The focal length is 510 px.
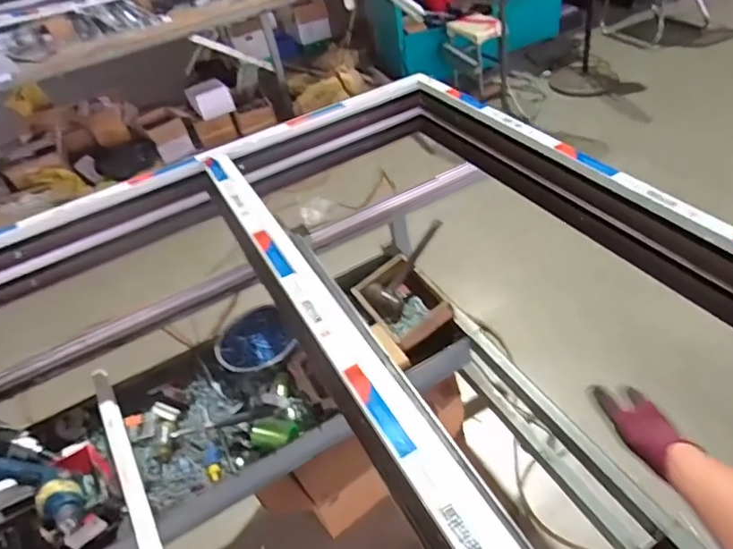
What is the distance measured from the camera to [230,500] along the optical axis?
1040mm

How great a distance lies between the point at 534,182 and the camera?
3.518ft

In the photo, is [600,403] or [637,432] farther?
[600,403]

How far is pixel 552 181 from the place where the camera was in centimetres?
101.8

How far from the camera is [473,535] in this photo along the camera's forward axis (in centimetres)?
49.8

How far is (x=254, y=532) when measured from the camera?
4.667ft

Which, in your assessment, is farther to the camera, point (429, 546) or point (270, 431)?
point (270, 431)

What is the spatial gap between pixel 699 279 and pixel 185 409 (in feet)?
3.520

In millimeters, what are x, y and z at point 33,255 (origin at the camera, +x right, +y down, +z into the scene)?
(-709, -42, 1146)

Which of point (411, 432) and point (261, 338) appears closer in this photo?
point (411, 432)

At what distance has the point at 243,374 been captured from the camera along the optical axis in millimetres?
1260

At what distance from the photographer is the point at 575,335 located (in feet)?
3.740

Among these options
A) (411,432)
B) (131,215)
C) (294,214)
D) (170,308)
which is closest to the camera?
(411,432)

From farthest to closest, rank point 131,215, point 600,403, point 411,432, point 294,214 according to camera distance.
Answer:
point 294,214 → point 131,215 → point 600,403 → point 411,432

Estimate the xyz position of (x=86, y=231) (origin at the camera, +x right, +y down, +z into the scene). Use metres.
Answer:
(-0.613, -0.096, 1.170)

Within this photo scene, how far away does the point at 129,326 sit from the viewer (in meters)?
1.303

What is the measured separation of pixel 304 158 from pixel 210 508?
832 millimetres

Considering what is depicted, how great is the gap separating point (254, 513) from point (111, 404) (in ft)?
1.682

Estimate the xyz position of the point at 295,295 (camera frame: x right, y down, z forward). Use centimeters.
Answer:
(-10.7, 3.2, 79.4)

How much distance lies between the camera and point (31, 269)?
1141 mm

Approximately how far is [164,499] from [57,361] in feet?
1.404

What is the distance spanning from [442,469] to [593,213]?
0.618 meters

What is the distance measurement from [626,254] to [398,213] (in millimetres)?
717
